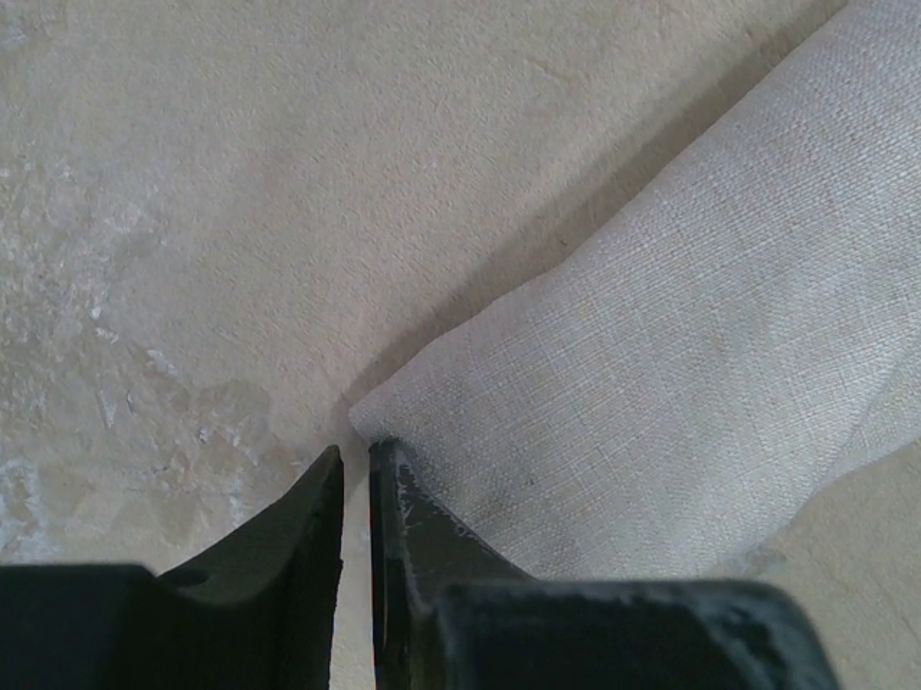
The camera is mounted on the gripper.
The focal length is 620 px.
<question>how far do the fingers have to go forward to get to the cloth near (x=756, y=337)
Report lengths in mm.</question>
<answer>About 8 mm</answer>
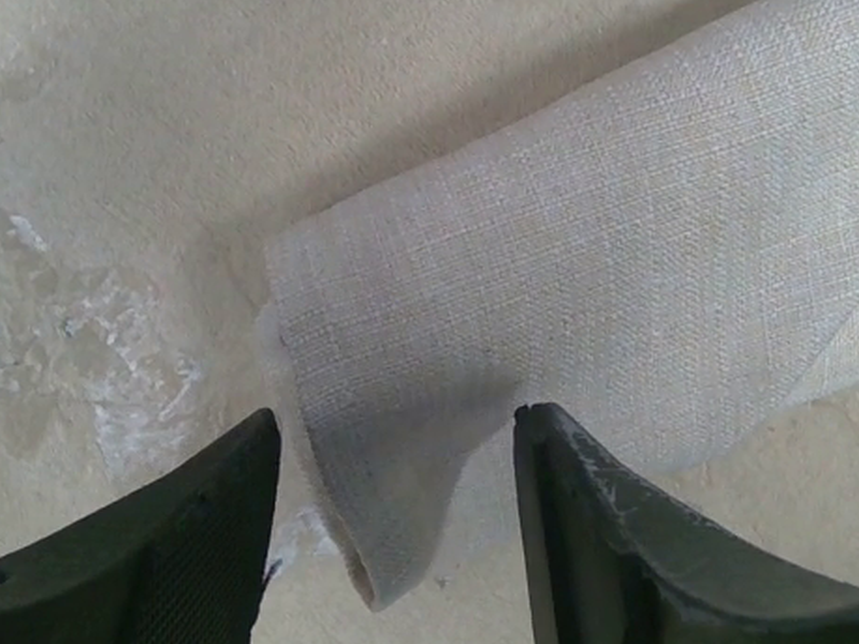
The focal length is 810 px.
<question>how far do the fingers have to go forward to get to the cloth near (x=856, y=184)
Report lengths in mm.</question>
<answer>About 39 mm</answer>
